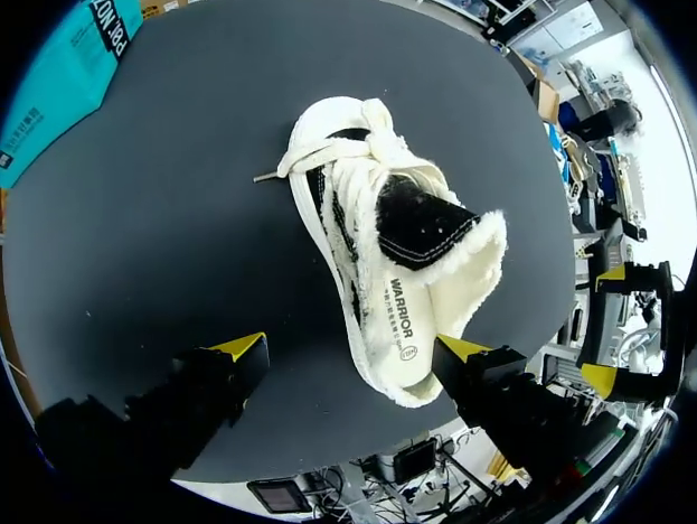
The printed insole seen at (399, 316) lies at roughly 18 centimeters from the camera.
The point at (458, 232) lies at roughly 8 centimeters from the camera.
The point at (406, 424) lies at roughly 22 centimeters from the camera.
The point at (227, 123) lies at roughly 17 centimeters from the camera.
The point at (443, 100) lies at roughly 24 centimeters from the camera.
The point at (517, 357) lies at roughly 6 centimeters from the camera.
